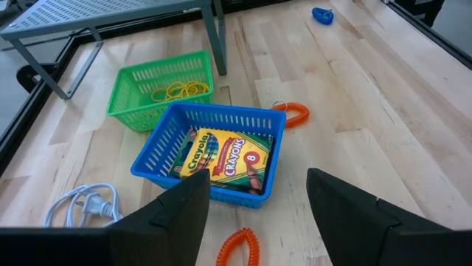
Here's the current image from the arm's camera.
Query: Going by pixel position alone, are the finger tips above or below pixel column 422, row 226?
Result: The finger tips appear above pixel column 422, row 226 in the picture.
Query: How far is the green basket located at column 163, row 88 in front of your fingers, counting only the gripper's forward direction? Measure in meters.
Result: About 0.322 m, forward only.
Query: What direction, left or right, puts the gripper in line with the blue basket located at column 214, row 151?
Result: Left.
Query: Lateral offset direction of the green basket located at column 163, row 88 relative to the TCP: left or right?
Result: Left, judging by the image.
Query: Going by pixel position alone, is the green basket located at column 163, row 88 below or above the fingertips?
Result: In the picture, the green basket located at column 163, row 88 is above the fingertips.
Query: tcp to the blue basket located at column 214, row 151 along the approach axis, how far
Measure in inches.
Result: Approximately 6.5 in.
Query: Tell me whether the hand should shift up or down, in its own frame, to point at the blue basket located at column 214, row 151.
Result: It's down.
